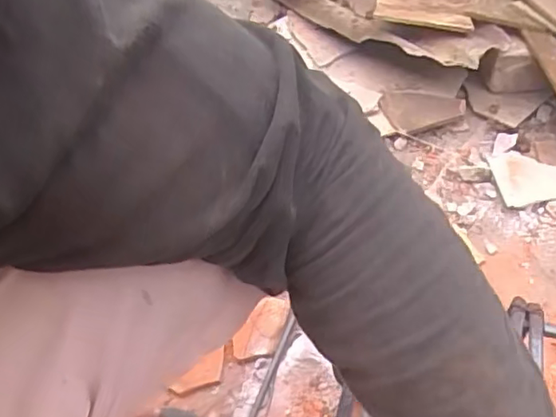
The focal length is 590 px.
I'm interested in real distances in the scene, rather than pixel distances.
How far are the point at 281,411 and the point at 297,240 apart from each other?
39.4 cm

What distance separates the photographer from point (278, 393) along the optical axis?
0.60 metres

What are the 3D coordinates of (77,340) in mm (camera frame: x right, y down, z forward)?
(-80, 53, 242)

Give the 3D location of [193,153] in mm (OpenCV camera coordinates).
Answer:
(-29, -19, 205)

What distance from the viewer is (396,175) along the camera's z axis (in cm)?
24.8

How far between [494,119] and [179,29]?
0.71m

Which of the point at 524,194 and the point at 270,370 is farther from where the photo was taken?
the point at 524,194

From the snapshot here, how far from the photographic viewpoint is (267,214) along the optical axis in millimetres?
227

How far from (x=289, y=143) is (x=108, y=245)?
7.5 centimetres

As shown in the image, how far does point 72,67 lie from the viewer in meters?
0.18

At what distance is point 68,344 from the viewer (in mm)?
242

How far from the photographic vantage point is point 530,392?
234 millimetres

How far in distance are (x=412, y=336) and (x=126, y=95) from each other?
145 mm

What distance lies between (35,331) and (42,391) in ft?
0.09

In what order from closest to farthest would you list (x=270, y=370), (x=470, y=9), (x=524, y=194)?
(x=270, y=370) → (x=524, y=194) → (x=470, y=9)

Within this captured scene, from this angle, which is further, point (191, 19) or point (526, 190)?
point (526, 190)

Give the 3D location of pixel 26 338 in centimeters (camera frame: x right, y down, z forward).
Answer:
(-10.0, 5.2, 24.2)

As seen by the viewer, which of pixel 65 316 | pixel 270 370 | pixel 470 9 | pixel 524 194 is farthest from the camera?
pixel 470 9

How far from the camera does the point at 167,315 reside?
266 mm

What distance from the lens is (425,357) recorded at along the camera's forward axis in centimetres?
23.8

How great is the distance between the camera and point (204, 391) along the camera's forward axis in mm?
619

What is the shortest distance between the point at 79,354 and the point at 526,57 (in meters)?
0.77

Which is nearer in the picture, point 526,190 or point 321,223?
point 321,223
